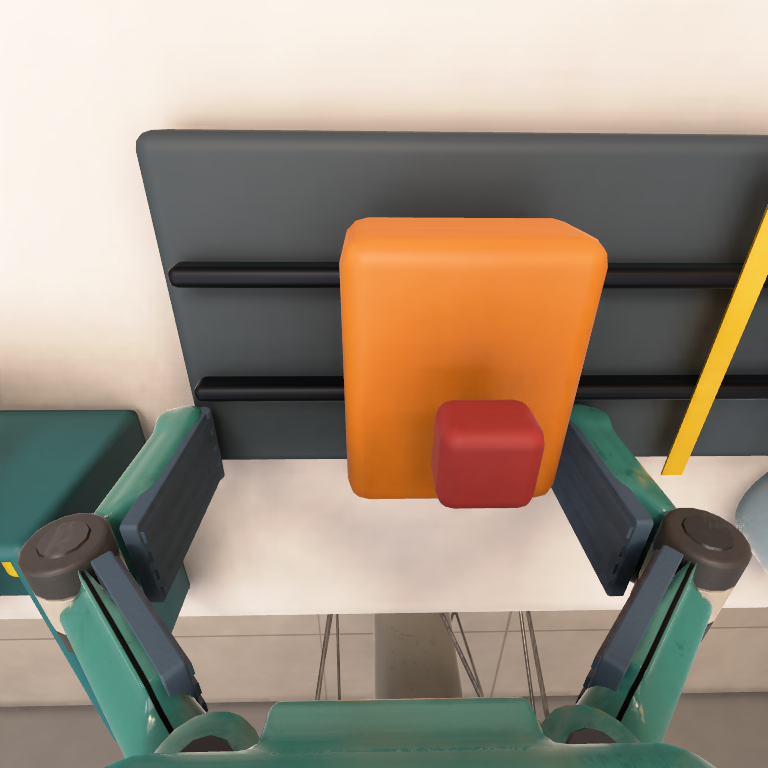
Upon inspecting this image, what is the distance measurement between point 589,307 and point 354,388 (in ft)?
0.150

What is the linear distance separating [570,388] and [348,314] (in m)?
0.046

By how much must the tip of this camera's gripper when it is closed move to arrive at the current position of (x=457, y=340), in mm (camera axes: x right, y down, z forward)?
(13, -24, -51)

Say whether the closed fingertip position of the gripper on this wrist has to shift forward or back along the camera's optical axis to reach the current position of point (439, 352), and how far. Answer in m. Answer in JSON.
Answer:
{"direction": "back", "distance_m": 0.050}

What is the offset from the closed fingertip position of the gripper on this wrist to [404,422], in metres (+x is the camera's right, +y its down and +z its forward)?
(0.004, -0.008, -0.042)

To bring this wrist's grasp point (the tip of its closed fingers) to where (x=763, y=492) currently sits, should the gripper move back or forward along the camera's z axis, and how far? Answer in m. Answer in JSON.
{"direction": "forward", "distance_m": 0.034}

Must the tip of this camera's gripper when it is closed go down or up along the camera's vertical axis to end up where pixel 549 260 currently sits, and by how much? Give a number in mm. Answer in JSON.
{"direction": "up", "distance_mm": 37}

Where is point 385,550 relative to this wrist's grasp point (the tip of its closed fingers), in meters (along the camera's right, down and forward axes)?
(0.000, 0.052, 0.052)

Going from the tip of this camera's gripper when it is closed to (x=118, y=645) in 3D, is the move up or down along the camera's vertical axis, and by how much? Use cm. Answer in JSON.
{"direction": "down", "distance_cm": 2.4}

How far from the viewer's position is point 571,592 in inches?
8.02

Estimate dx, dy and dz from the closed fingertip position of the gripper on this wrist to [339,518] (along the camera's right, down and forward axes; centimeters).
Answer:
(-1.7, 3.6, 4.3)

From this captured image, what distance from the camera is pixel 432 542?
0.610 ft

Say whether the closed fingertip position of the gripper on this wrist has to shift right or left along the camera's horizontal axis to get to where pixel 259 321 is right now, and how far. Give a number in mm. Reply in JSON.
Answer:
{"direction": "left", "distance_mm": 32}

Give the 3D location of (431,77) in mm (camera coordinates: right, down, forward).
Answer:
(11, -72, 108)

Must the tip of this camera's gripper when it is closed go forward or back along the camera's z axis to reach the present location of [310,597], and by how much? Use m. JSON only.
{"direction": "forward", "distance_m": 0.066}

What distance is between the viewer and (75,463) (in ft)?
0.413

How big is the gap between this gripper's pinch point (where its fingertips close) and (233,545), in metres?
0.092

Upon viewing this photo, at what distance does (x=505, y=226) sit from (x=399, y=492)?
0.196 ft

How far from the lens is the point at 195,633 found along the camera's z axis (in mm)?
1454

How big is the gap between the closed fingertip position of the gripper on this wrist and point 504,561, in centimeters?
9.6
